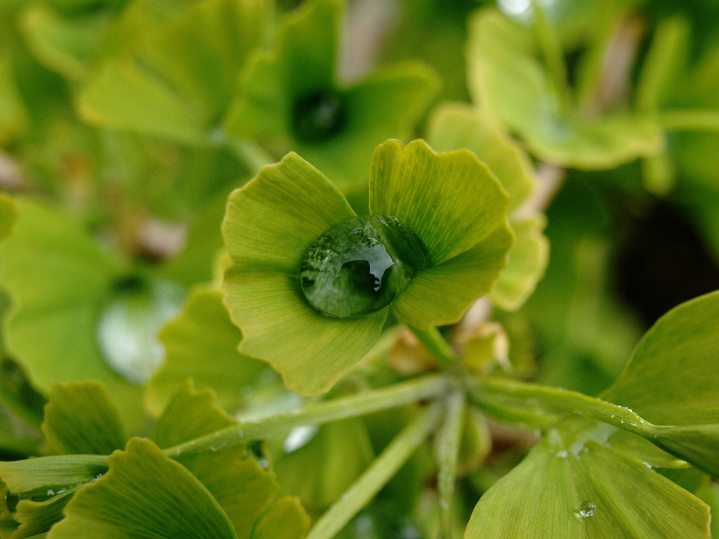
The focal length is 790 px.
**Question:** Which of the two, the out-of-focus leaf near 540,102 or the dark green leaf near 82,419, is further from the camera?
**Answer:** I'd go with the out-of-focus leaf.

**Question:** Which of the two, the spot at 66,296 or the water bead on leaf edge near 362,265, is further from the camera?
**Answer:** I'd go with the spot at 66,296.

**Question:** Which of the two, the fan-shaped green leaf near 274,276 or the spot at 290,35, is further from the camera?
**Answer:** I'd go with the spot at 290,35.

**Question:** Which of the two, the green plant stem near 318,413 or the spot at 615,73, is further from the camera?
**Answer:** I'd go with the spot at 615,73.

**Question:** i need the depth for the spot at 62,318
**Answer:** Roughly 7.7 centimeters.

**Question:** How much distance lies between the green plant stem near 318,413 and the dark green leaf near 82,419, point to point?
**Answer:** 1.6 centimeters

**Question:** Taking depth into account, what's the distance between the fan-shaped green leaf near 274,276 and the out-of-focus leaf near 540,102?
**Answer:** Somewhere around 4.7 centimeters.

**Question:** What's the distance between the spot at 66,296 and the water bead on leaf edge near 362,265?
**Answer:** Approximately 4.3 centimeters.

